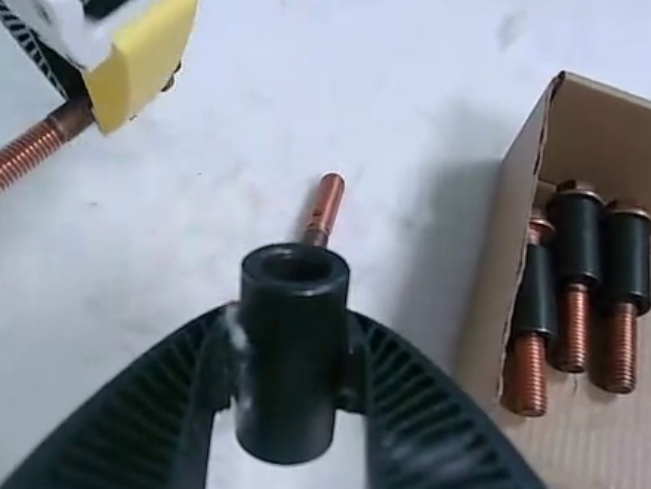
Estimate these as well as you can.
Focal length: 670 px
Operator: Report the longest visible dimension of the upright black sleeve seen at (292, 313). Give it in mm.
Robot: Taking its longest dimension, the upright black sleeve seen at (292, 313) measures about 40 millimeters.
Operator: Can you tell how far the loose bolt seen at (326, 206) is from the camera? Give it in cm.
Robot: Measured from the camera, the loose bolt seen at (326, 206) is 24 centimeters away.
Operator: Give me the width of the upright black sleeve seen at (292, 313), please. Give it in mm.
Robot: The upright black sleeve seen at (292, 313) has a width of 20 millimeters.
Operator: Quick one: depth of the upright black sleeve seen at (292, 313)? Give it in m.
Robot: The estimated depth of the upright black sleeve seen at (292, 313) from the camera is 0.11 meters.
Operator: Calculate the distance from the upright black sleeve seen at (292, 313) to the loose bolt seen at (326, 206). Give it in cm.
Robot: The distance from the upright black sleeve seen at (292, 313) to the loose bolt seen at (326, 206) is 13 centimeters.
